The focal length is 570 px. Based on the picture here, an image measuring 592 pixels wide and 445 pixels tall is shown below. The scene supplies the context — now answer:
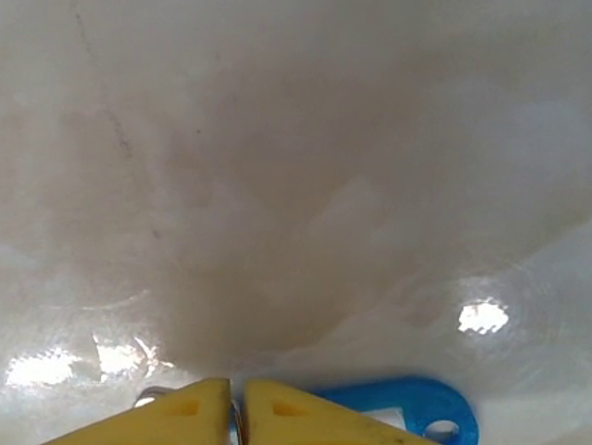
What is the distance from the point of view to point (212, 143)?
0.085 metres

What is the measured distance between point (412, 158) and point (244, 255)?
0.030 metres

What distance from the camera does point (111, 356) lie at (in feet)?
0.326

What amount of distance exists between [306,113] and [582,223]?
0.044m

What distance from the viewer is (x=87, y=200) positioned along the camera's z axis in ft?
0.291

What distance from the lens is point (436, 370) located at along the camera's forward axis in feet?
0.322

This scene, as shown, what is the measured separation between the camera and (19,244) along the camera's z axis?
9.2 cm

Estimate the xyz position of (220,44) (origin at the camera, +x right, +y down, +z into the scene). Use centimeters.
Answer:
(-1.1, -2.6, 8.0)

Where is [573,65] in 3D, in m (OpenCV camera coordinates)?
(0.038, -0.021, 0.080)

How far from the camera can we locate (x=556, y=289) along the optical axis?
9.2cm

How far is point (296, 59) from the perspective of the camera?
0.080 metres

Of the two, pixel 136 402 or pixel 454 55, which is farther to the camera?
pixel 136 402

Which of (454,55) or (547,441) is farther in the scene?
(547,441)

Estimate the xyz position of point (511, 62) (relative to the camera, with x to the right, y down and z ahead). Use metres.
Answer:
(0.029, -0.022, 0.080)

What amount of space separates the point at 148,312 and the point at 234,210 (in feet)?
0.080

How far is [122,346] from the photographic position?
0.099 m

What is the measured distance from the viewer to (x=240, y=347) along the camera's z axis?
98 mm

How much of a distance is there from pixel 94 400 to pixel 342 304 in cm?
5.0

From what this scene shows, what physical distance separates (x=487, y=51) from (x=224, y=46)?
3.6cm

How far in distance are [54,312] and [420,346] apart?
0.063 metres
